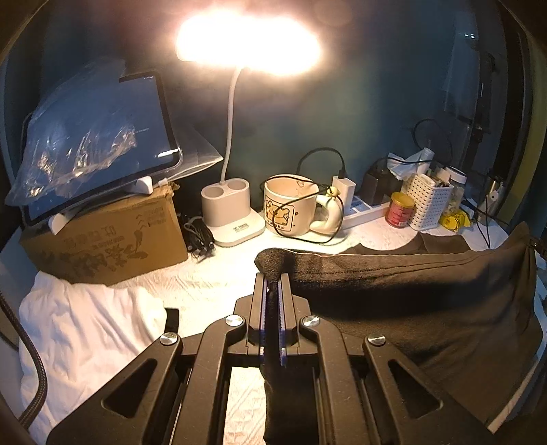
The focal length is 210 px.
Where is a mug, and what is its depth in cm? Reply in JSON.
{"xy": [293, 220], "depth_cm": 35.4}
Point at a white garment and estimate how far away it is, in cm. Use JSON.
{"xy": [130, 320], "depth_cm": 18.5}
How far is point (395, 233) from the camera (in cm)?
39.0
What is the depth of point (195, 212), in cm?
37.3
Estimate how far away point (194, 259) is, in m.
0.315
